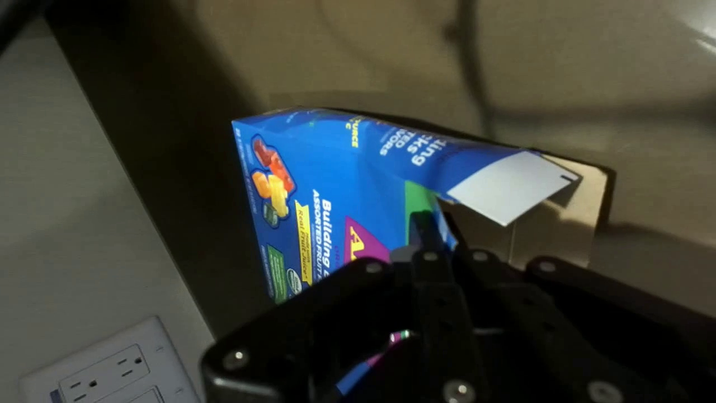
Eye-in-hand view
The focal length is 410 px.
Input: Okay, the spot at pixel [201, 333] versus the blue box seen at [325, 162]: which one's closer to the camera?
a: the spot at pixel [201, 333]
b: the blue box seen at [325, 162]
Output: b
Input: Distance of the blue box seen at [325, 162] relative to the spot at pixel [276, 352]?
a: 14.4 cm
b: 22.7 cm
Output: a
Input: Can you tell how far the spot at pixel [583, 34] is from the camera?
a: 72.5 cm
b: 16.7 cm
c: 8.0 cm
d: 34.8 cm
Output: b
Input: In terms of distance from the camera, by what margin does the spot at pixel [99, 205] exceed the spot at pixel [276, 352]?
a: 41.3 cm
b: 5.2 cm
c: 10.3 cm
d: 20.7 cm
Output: a
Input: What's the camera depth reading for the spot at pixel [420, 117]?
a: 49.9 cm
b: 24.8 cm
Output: b
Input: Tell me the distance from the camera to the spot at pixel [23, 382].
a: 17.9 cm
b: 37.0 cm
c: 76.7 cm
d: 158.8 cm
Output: b
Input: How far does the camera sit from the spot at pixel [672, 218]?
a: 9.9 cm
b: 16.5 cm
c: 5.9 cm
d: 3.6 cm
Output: b
